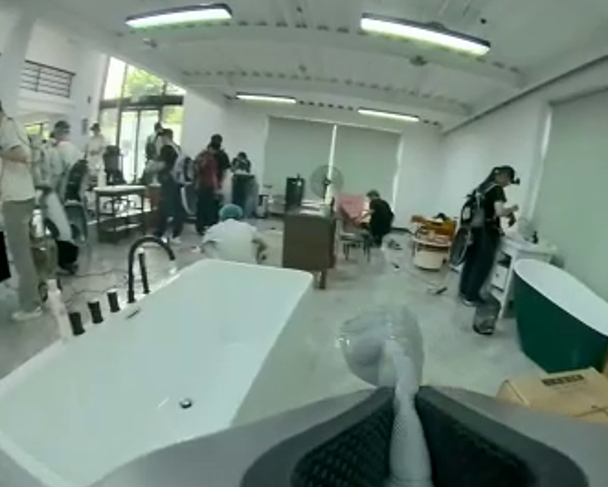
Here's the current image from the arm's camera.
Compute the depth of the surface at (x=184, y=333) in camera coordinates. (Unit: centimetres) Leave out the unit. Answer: 144.0
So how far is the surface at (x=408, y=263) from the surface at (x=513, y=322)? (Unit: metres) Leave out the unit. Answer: 1.937
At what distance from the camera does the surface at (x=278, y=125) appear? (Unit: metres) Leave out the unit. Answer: 5.380
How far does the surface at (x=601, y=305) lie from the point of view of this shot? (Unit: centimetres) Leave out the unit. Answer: 125.1
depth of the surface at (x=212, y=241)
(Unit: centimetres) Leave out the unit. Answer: 260.0
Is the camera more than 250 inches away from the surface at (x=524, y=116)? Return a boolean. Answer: False
